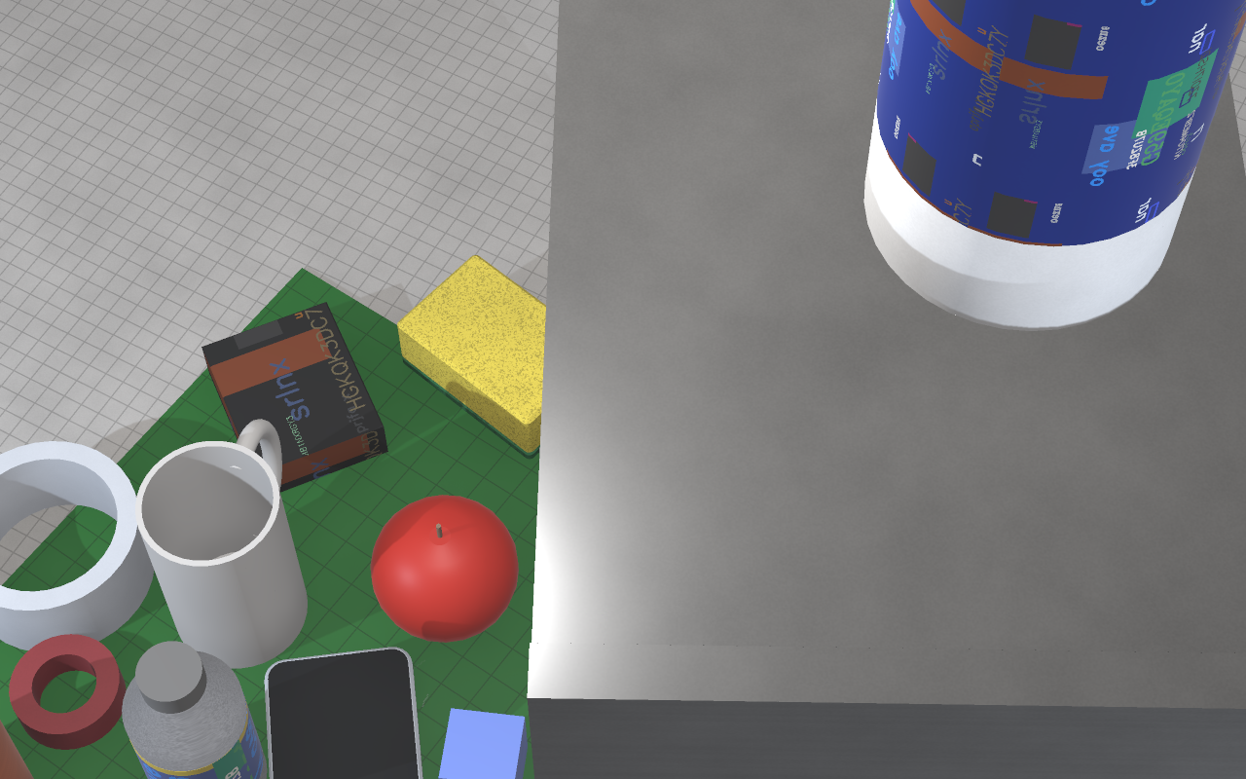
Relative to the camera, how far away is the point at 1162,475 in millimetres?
604

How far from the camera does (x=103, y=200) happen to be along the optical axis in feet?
4.322

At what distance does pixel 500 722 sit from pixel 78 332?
13.90 inches

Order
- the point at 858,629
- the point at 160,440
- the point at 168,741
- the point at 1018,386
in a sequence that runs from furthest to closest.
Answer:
the point at 160,440, the point at 168,741, the point at 1018,386, the point at 858,629

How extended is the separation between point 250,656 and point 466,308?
0.221 m

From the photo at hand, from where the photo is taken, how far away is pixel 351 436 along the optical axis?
1.197 m

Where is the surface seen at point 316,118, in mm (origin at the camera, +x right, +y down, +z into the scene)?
(-181, -161, 1349)

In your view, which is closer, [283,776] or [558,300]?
[558,300]

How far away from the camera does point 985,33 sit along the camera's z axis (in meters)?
0.538

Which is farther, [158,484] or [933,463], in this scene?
[158,484]

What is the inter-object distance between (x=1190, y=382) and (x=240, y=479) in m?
0.609

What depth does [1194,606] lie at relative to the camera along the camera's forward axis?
0.584m

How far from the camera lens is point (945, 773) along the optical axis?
606mm

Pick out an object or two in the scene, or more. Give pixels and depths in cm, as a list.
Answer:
- sponge [482, 350]: 121.2 cm

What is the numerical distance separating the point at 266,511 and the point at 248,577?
0.204ft

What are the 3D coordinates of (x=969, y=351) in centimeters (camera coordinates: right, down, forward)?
(9.5, -1.1, 62.5)

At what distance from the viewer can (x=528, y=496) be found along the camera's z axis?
120.9 centimetres

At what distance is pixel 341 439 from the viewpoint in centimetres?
119.6
